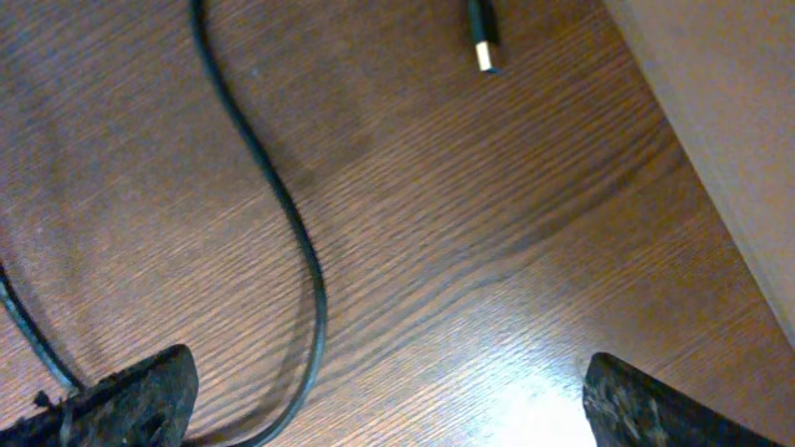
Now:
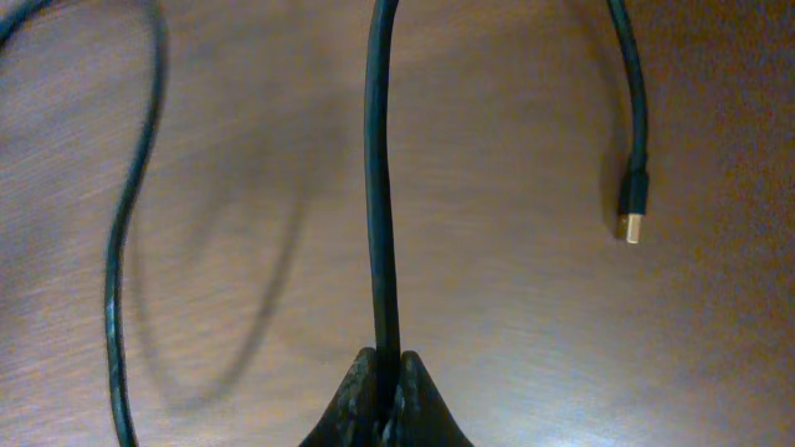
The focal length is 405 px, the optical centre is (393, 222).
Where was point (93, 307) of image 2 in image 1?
out of view
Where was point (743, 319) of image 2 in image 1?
[390, 90]
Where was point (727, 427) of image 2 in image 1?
[392, 195]
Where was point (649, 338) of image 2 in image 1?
[306, 126]
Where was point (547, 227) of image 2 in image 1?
[182, 33]
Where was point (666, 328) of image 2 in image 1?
[321, 113]
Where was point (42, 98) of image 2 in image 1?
out of view
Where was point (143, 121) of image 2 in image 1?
out of view
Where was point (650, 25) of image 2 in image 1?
out of view
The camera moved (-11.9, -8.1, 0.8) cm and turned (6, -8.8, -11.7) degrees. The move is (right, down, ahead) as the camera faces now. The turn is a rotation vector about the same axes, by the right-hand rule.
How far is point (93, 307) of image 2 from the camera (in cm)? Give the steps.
Match in image 1: out of view, so can't triangulate
Depth by eye ≈ 20.6 cm
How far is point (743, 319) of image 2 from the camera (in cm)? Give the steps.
Match in image 1: (390, 90)
Lens distortion: small
With the camera's turn undone = (390, 90) rotated by (-6, 8.8, 11.7) degrees = (474, 142)
Disparity in x = 474 - 743 = -269 px
Pixels from centre = 474 - 393 = 81 px
Depth = (focal length * move right - pixels from centre * move ahead) / disparity = (405 * (-11.9) - 81 * 0.8) / (-269) = (-4819.5 - 64.8) / (-269) = -4884.3 / (-269) = 18.2 cm
